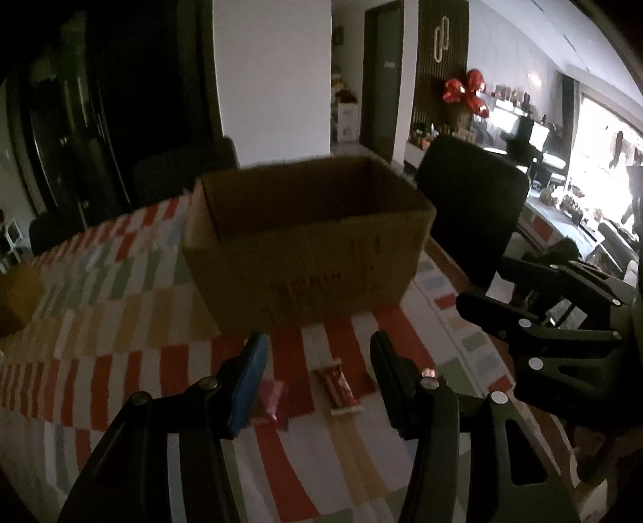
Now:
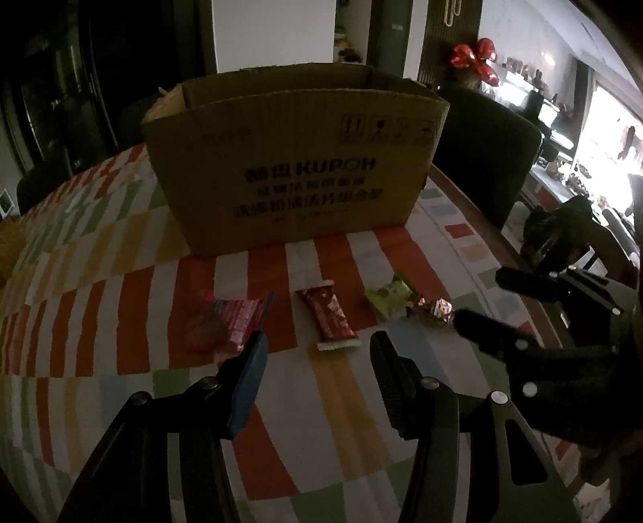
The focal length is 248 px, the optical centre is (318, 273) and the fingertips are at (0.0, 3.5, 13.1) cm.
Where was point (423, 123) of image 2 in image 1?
[413, 232]
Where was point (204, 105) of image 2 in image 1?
[234, 240]
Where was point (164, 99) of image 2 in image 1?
[192, 210]
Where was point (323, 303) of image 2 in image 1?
[334, 379]
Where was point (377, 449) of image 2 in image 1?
[377, 484]
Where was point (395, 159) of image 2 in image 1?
[390, 261]
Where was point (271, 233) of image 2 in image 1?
[288, 321]
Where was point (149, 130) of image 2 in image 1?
[189, 255]
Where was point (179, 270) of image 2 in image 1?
[213, 352]
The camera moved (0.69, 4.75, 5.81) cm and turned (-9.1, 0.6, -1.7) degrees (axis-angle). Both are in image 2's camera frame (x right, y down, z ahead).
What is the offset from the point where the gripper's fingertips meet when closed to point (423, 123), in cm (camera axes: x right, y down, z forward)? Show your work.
Match in image 1: (413, 232)
Lens distortion: too large to triangulate
Depth ≈ 15.6 cm
Right of the camera ≈ 8.3 cm
Down from the camera ≈ -11.8 cm
Offset = (right, down, depth) − fingertips = (8.3, -11.8, 15.6) − (0.0, 3.5, 13.1) = (8.3, -15.3, 2.5) cm
Would the fingertips close on that exact spot? no
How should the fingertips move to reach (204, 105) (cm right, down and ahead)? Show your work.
Match in image 1: (234, 240)
Lens distortion: too large to triangulate
Depth ≈ 11.4 cm
Right of the camera ≈ -7.0 cm
Down from the camera ≈ -10.3 cm
Offset = (right, down, depth) − fingertips = (-7.0, -10.3, 11.4) − (0.0, 3.5, 13.1) = (-7.0, -13.8, -1.7) cm
Would the fingertips close on that exact spot? no
